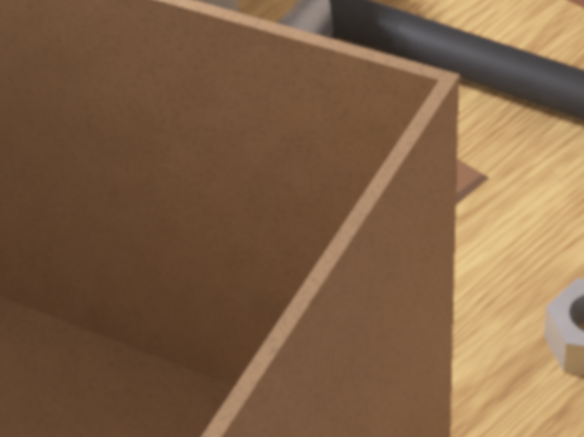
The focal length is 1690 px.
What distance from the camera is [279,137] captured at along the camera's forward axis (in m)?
0.626

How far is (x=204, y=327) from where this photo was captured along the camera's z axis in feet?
2.416

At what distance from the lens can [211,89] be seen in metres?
0.626

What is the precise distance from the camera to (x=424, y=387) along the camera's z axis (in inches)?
25.64

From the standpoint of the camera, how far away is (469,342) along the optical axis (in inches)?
30.45

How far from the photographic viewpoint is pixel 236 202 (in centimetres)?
66.5
